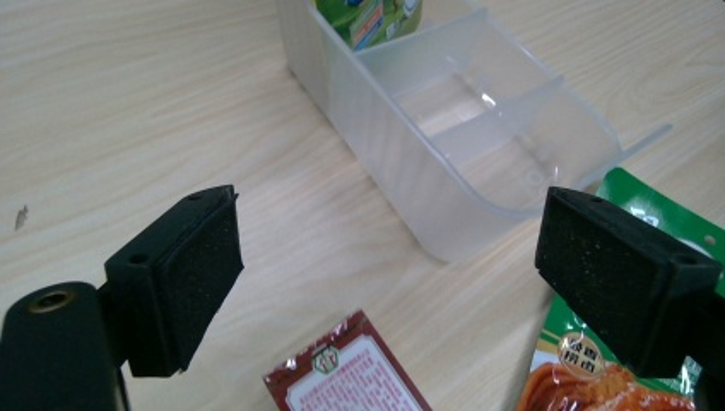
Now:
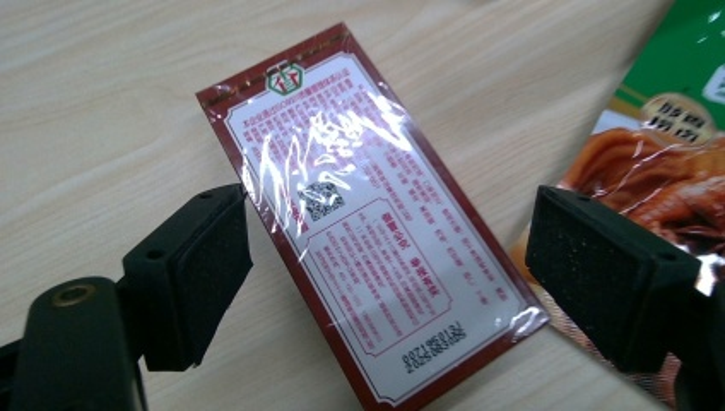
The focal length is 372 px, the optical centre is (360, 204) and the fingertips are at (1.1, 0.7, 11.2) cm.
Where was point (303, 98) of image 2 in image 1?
[340, 375]
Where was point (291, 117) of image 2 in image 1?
[333, 392]
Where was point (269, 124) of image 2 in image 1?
[318, 399]
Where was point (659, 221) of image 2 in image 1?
out of view
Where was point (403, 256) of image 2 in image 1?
out of view
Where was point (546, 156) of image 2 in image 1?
[501, 386]
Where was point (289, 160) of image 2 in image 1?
out of view
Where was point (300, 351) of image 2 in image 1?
out of view
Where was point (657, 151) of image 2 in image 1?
[572, 380]
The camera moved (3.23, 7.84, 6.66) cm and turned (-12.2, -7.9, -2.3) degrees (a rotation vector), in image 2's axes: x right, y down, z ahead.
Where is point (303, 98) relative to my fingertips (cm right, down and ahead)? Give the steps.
Same point in image 1: (340, 375)
Lens distortion: small
Corrected for the turn = (340, 375) rotated by (12.2, 7.9, 2.3) degrees = (386, 287)
Shift in y = 287 - 98 = 189 px
Pixels from centre = 287 - 204 = 83 px
Depth = (focal length · move down - pixels from centre · move ahead) / shift = (372 · 7.84 - 83 · 6.66) / 189 = (2916.48 - 552.78) / 189 = 2363.7 / 189 = 12.5 cm
Right of the camera = (x - centre x) · depth / focal length = (303 - 360) · 12.5 / 372 = -1.9 cm
Down from the camera = (y - centre y) · depth / focal length = (98 - 204) · 12.5 / 372 = -3.6 cm
Offset = (right, down, depth) - fingertips = (-1.9, -3.6, 12.5) - (1.1, 0.7, 11.2) = (-3.0, -4.3, 1.3) cm
Would the fingertips close on that exact spot? no
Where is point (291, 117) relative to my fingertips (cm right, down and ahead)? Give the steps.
Same point in image 1: (333, 392)
Lens distortion: small
Corrected for the turn = (333, 392) rotated by (12.2, 7.9, 2.3) degrees = (379, 301)
Shift in y = 301 - 117 = 184 px
Pixels from centre = 301 - 204 = 97 px
Depth = (focal length · move down - pixels from centre · move ahead) / shift = (372 · 7.84 - 97 · 6.66) / 184 = (2916.48 - 646.02) / 184 = 2270.46 / 184 = 12.3 cm
Right of the camera = (x - centre x) · depth / focal length = (291 - 360) · 12.3 / 372 = -2.3 cm
Down from the camera = (y - centre y) · depth / focal length = (117 - 204) · 12.3 / 372 = -2.9 cm
Offset = (right, down, depth) - fingertips = (-2.3, -2.9, 12.3) - (1.1, 0.7, 11.2) = (-3.4, -3.6, 1.1) cm
Would the fingertips close on that exact spot? no
